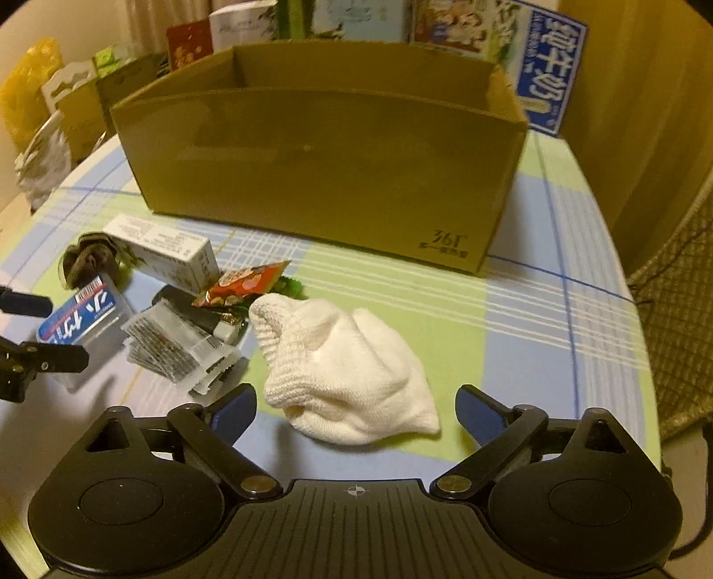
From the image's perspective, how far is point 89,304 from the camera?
0.623 feet

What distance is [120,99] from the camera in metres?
0.821

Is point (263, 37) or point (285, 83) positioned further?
point (263, 37)

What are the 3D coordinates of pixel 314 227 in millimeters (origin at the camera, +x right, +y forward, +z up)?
(-34, 260, 65)

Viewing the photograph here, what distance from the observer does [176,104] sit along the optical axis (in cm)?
18.6

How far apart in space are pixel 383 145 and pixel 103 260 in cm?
23.4

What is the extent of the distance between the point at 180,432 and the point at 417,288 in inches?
7.95

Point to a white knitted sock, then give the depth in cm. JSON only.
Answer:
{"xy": [346, 374], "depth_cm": 15.4}

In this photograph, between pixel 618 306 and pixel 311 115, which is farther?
pixel 618 306

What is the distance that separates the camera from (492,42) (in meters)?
0.365

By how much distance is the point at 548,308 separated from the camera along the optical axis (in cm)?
23.8

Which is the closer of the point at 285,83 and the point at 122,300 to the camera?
the point at 122,300

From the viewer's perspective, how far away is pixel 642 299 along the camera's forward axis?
0.551m

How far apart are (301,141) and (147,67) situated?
1404mm

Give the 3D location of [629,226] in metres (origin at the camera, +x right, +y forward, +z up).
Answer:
(0.693, 0.620, 0.207)

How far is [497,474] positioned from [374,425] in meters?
0.102

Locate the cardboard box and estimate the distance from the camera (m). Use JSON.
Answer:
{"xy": [321, 165], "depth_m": 0.209}

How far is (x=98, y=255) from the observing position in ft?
0.692

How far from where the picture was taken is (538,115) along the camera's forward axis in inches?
16.94
